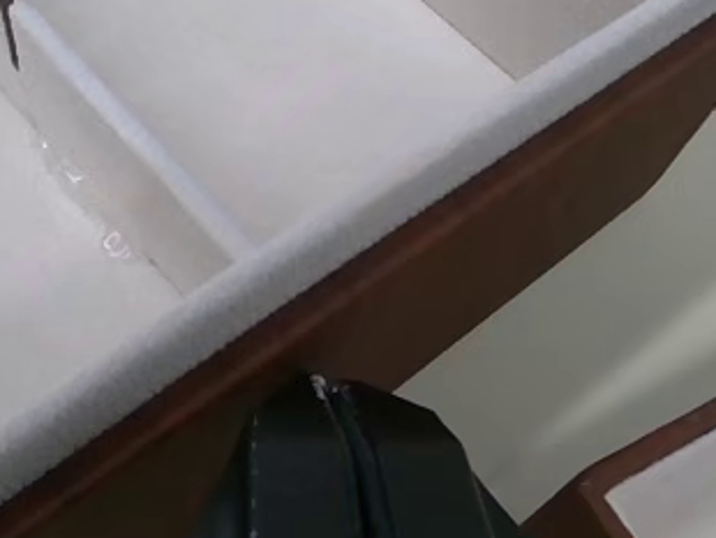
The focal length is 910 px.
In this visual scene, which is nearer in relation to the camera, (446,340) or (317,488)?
(317,488)

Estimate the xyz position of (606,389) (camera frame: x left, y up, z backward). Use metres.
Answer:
(-0.040, -0.020, -0.153)

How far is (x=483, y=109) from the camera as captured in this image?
10.0 centimetres

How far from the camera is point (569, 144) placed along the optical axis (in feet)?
0.37

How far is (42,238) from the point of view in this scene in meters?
0.15

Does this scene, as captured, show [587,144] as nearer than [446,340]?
Yes

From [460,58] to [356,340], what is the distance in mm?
103

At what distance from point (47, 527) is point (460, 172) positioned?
5.6cm

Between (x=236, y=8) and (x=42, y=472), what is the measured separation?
0.13 m

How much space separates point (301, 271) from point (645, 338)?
9.0cm

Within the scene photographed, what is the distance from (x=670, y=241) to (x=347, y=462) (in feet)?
0.39

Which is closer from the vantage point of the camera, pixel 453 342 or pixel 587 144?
pixel 587 144

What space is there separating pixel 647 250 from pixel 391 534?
12.1 cm

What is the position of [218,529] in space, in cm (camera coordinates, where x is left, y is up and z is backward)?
(1.1, -2.0, -6.6)

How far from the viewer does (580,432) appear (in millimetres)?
149

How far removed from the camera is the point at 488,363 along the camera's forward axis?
0.505 ft

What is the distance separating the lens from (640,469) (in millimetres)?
119

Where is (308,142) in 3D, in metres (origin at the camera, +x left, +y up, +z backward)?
(0.010, 0.024, -0.174)

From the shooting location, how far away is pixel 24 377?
5.54 inches

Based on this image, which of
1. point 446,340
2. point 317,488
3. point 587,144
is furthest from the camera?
point 446,340

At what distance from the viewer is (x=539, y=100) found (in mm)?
105

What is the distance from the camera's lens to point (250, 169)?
16.8 centimetres

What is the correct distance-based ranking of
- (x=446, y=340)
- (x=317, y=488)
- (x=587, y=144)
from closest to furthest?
(x=317, y=488) → (x=587, y=144) → (x=446, y=340)
